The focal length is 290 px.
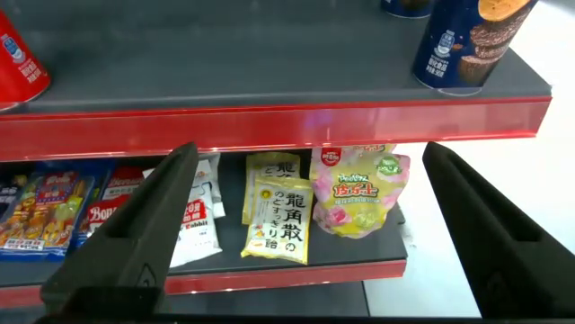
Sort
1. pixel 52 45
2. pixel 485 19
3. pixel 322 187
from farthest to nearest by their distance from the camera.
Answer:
pixel 322 187 → pixel 52 45 → pixel 485 19

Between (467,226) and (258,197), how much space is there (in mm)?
570

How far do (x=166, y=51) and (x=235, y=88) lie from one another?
103mm

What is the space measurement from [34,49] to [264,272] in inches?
19.12

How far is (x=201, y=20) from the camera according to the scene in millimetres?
350

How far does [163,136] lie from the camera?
0.244 m

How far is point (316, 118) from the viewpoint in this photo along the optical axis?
252 millimetres

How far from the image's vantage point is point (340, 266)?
590mm

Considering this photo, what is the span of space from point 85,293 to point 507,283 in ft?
0.323

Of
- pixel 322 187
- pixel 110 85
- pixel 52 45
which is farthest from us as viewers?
pixel 322 187

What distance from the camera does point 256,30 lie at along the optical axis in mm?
333

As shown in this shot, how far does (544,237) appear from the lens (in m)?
0.078

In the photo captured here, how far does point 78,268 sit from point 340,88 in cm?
22.9

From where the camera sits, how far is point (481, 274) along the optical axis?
0.087 m

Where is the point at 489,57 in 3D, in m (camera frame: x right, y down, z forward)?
(0.155, -0.081, 0.230)

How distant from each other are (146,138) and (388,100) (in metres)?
0.206

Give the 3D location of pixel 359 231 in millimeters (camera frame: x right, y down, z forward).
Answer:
(145, 141, 603)

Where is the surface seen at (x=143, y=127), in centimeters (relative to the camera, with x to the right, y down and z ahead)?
(-11.7, -2.8, 23.9)

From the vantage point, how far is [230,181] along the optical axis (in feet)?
2.295

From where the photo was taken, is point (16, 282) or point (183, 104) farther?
point (16, 282)

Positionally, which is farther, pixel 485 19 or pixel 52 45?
pixel 52 45

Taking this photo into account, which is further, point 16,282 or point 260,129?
point 16,282

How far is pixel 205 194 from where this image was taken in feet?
2.062
